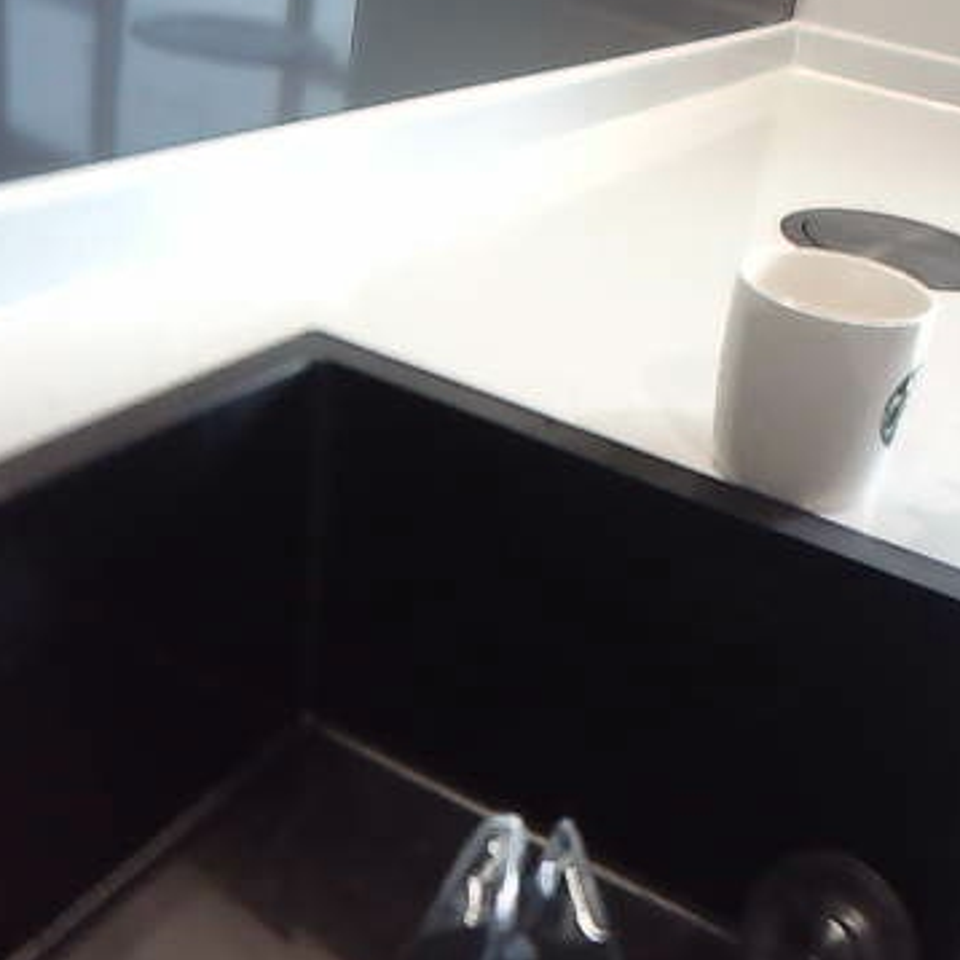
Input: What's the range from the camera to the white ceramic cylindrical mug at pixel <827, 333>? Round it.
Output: ~49 cm
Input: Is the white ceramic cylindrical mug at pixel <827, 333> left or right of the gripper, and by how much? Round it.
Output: right 8 cm
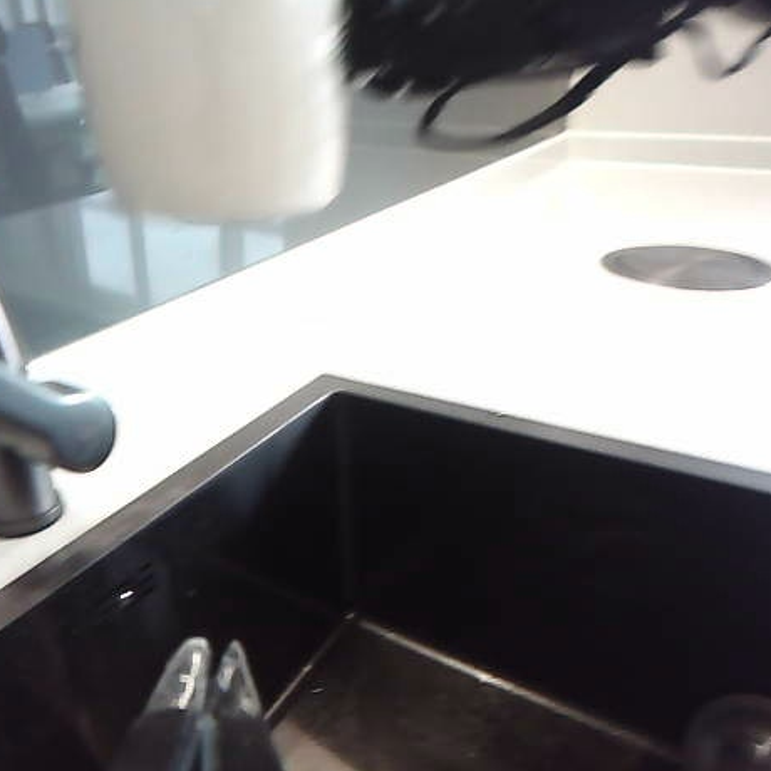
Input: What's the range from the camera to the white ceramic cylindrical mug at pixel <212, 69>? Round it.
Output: ~22 cm
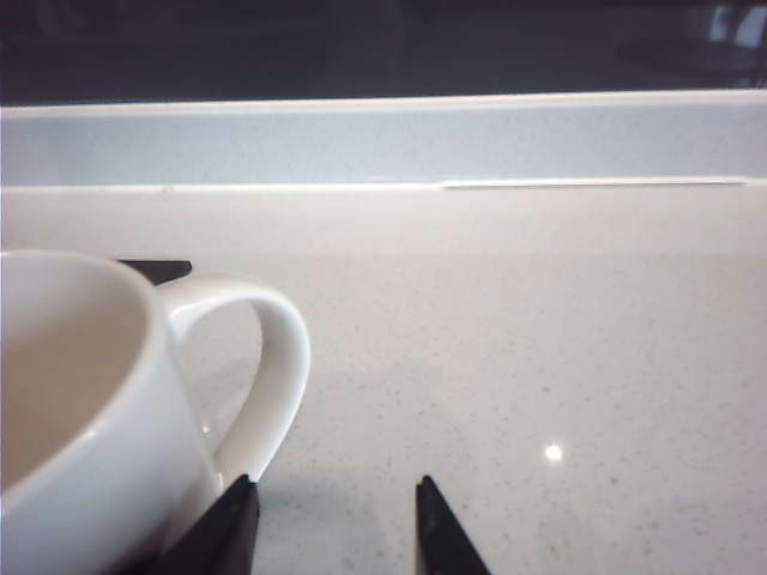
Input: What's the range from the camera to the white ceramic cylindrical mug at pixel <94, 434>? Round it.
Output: ~8 cm
